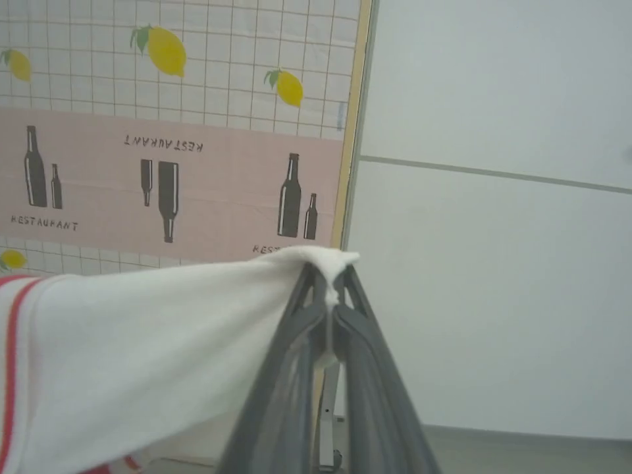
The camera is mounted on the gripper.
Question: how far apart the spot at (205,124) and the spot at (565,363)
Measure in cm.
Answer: 121.4

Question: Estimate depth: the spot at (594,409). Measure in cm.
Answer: 100.1

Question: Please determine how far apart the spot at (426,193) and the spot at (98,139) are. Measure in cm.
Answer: 79.3

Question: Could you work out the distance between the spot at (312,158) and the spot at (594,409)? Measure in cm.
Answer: 119.1

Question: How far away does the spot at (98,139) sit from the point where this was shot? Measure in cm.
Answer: 69.5

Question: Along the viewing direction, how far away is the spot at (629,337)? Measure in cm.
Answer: 94.3

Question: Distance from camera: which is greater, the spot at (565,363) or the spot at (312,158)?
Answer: spot at (565,363)

